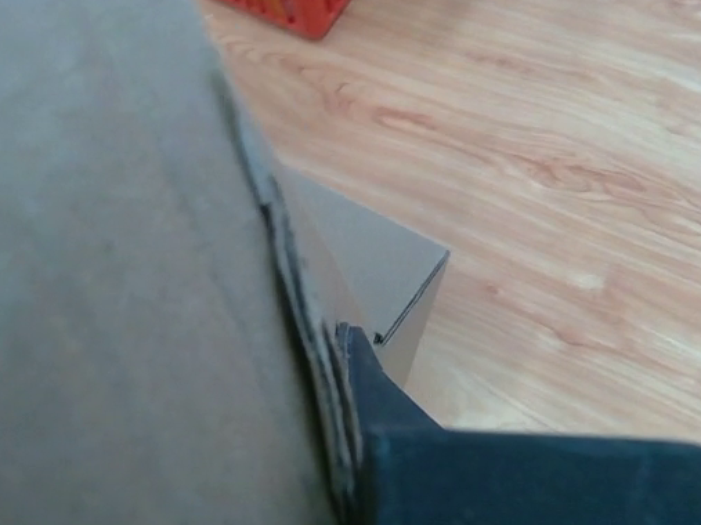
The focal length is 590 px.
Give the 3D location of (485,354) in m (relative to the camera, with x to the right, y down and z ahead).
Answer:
(0.093, 0.063, 0.410)

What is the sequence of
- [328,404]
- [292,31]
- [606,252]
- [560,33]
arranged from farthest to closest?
[292,31] > [560,33] > [606,252] > [328,404]

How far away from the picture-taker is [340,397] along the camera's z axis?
9.4cm

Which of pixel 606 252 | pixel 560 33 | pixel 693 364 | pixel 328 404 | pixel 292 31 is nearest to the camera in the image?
pixel 328 404

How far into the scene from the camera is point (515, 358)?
0.407 metres

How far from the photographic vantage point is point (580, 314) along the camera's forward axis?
1.351 ft

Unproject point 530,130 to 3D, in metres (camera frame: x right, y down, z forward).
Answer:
(0.138, -0.102, 0.463)

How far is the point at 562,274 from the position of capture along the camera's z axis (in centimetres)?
42.3

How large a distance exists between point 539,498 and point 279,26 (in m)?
0.547

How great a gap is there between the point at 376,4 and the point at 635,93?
0.741 ft

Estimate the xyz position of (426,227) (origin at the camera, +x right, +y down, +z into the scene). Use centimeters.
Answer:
(5.6, -2.6, 44.7)

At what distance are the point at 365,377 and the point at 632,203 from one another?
39.0 cm

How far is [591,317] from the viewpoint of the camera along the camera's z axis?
0.411 meters

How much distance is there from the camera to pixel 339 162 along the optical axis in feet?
1.554

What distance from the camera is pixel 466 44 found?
0.497m

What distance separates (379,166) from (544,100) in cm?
13.9

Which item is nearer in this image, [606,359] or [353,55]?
[606,359]

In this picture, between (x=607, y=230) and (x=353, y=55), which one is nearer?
(x=607, y=230)

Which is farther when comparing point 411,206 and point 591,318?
point 411,206

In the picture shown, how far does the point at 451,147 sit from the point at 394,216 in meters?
0.072

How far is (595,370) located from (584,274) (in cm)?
6.8

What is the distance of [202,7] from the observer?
545 mm

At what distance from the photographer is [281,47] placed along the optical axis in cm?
51.9
